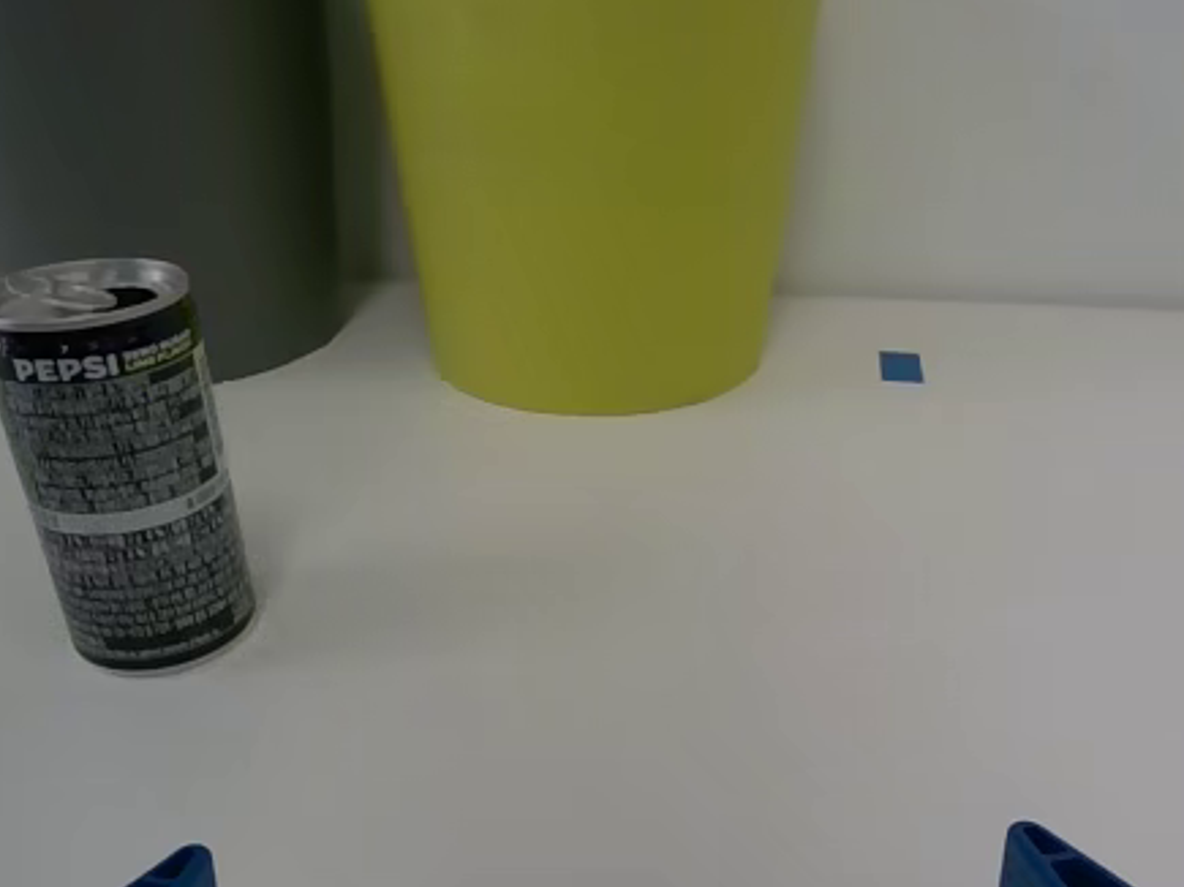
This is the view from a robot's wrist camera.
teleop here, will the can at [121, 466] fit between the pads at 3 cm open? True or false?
false

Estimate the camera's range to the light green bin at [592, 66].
37.1 cm

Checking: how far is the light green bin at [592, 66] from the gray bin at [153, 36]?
17.2 cm

